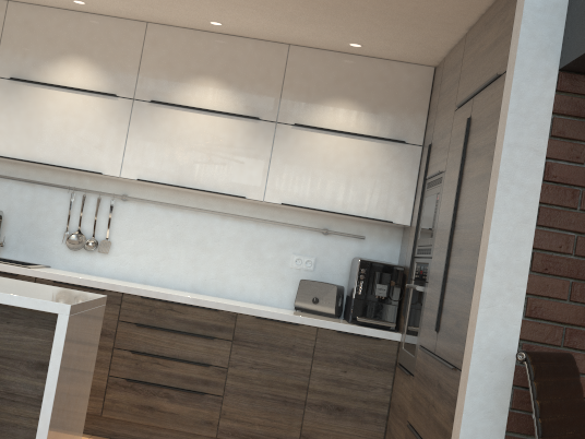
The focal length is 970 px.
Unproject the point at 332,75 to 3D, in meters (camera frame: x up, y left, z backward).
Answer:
(0.85, -0.23, -5.70)

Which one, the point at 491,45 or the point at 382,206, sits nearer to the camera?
the point at 491,45

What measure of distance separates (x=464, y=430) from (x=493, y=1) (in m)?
1.85

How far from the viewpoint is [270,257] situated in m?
5.97

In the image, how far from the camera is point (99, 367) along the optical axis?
5349 mm

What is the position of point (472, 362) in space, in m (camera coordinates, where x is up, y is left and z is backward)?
(-0.51, -0.64, -3.58)

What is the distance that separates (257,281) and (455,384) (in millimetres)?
2361

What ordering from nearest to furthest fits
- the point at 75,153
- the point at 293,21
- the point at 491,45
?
the point at 491,45, the point at 293,21, the point at 75,153

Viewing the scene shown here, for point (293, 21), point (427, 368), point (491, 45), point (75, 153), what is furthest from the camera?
point (75, 153)

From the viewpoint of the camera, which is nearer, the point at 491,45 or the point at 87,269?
the point at 491,45

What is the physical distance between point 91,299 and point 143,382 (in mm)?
1490

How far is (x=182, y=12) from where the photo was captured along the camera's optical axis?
532 centimetres

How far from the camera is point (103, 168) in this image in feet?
18.5

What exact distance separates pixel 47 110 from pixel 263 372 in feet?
6.54

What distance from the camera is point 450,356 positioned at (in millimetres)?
3965

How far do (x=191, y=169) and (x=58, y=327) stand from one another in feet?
7.35

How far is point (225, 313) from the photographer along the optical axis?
5.38 metres

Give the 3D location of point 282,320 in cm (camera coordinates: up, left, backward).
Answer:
(-55, 6, -537)

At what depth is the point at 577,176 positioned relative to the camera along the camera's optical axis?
3615 millimetres

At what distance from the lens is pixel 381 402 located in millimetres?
5376

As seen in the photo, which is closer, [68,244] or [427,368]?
[427,368]

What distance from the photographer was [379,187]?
569 cm

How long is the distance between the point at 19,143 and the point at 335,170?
1884 millimetres
